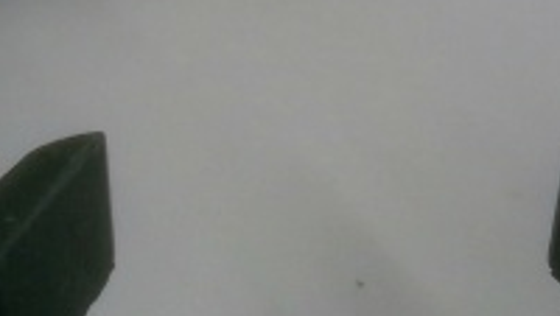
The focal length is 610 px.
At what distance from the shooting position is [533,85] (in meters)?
0.243

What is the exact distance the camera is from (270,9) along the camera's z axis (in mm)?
287

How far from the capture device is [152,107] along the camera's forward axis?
0.847 ft

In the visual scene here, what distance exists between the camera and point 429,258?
20.5 cm

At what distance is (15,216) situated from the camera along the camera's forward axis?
73 mm

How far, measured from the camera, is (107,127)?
0.255 m

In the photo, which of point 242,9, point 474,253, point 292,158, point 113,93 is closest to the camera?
point 474,253

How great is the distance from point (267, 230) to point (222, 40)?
0.102 metres

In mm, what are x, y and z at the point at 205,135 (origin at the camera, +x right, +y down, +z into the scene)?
(-30, -9, 246)

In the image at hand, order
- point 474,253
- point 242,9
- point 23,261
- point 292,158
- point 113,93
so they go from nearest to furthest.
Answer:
1. point 23,261
2. point 474,253
3. point 292,158
4. point 113,93
5. point 242,9

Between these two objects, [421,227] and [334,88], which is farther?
[334,88]

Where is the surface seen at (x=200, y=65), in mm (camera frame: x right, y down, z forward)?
(-36, -41, 270)

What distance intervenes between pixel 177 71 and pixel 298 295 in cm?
11.9

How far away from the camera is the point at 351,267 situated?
0.678 feet

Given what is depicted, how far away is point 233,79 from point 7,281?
20.2 cm

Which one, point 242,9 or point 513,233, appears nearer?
point 513,233

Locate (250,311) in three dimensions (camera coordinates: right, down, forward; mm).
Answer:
(-10, 50, 201)

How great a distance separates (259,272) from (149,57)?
12.0 cm

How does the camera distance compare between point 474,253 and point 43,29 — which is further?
point 43,29

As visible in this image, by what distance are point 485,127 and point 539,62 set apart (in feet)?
0.138

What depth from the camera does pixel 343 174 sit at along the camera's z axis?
0.229 m

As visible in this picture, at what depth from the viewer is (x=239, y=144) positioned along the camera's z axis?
0.242 metres

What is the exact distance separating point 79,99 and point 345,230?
133mm
